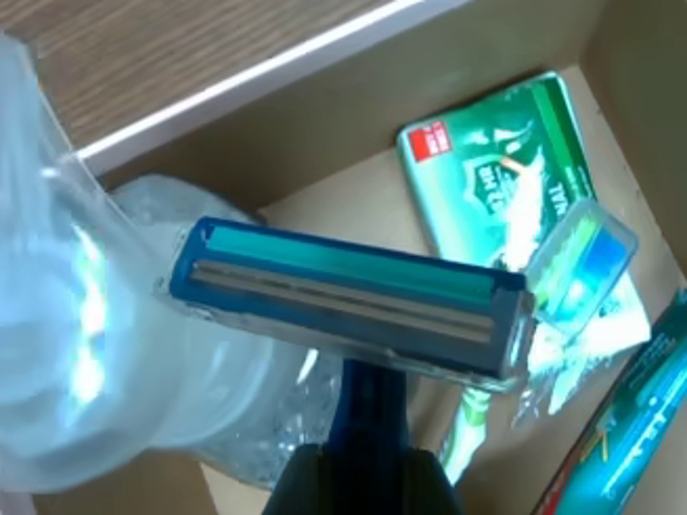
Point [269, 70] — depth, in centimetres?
15.2 cm
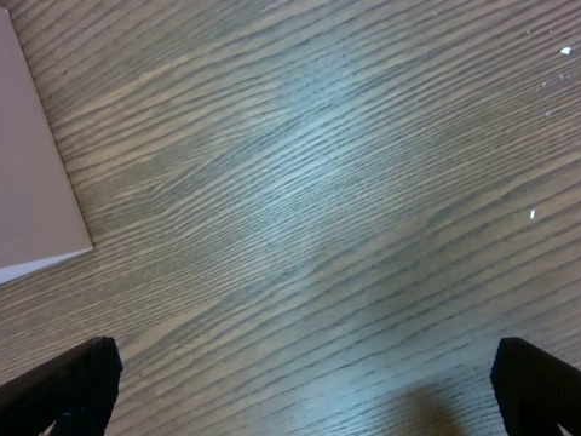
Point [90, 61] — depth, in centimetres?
28.0 cm
